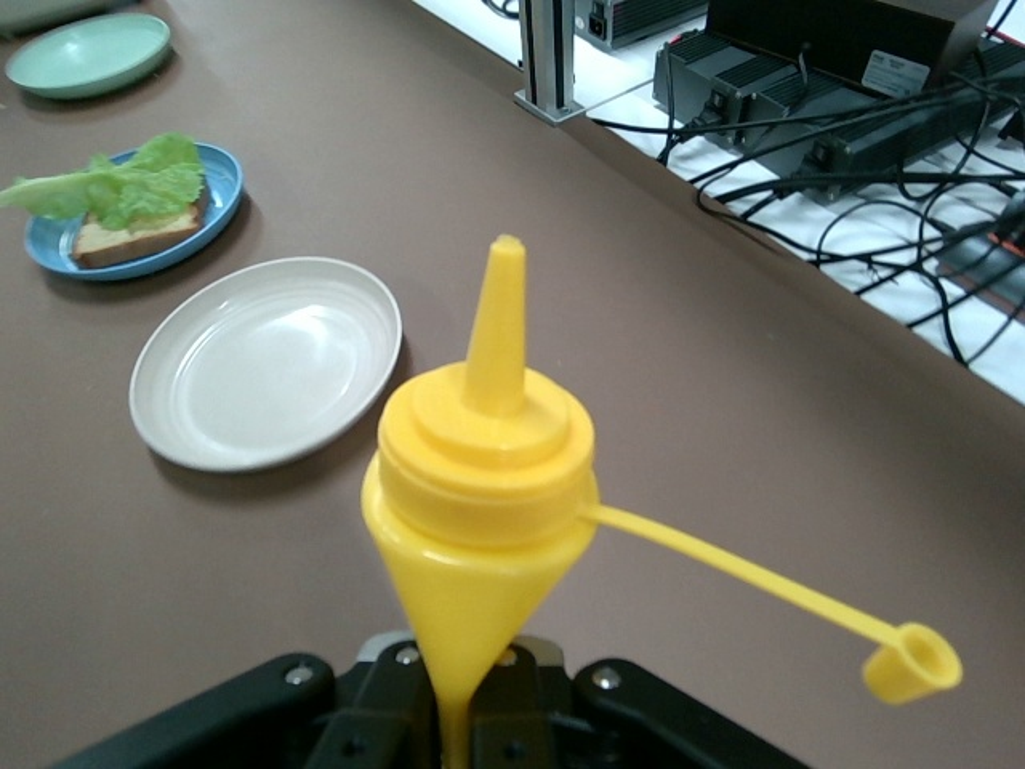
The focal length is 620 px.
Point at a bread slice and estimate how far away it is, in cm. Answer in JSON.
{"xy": [98, 247], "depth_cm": 54.8}
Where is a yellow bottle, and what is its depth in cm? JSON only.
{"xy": [482, 508], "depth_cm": 9.8}
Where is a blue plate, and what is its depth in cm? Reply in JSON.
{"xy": [48, 236], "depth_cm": 56.3}
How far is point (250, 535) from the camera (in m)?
0.39
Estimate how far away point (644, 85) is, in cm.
69.0
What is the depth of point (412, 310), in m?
0.50
